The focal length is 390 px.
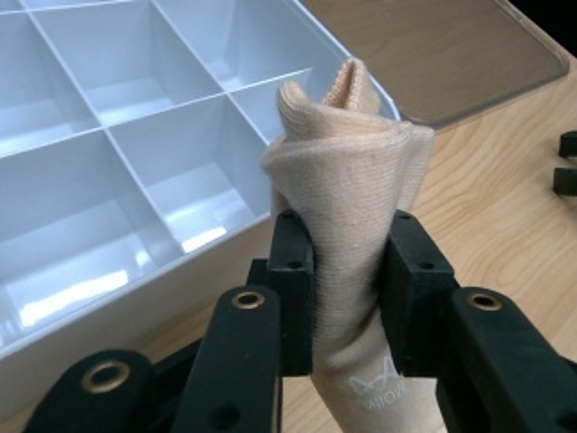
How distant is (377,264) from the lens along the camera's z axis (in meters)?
0.09

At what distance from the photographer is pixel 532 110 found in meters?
0.38

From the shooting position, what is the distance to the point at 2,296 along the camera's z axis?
163 mm

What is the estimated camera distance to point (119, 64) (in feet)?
0.80

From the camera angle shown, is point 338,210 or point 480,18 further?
point 480,18

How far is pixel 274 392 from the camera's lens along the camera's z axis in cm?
5.0

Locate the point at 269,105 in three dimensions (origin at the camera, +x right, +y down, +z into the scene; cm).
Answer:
(-1.1, -6.5, 23.0)

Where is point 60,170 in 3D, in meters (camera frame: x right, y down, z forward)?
(-0.098, -0.020, 0.171)

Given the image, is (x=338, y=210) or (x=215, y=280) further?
(x=215, y=280)

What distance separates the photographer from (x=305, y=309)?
0.251ft

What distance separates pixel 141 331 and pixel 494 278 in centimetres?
22.0

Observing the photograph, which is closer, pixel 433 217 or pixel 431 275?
pixel 431 275

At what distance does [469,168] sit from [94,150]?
0.880 ft

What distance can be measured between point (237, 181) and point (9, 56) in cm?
12.8

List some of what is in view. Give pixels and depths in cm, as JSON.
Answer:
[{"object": "rolled beige sock", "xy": [347, 181], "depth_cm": 8.1}]

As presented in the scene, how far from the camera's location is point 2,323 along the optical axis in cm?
13.7

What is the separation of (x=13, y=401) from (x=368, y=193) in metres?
0.15

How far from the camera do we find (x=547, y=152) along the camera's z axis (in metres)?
0.35
